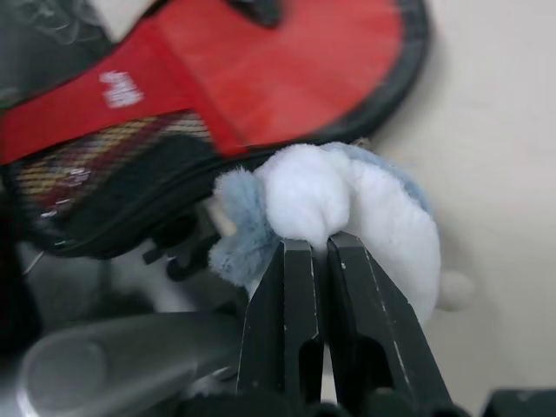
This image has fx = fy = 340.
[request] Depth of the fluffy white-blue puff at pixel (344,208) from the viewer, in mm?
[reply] The fluffy white-blue puff at pixel (344,208) is at a depth of 95 mm.
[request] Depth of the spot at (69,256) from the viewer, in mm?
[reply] The spot at (69,256) is at a depth of 177 mm.
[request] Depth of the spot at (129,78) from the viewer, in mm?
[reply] The spot at (129,78) is at a depth of 205 mm.
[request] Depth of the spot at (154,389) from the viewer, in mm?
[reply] The spot at (154,389) is at a depth of 342 mm.
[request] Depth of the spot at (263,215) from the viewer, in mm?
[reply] The spot at (263,215) is at a depth of 100 mm.
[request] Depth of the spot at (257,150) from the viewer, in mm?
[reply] The spot at (257,150) is at a depth of 184 mm.
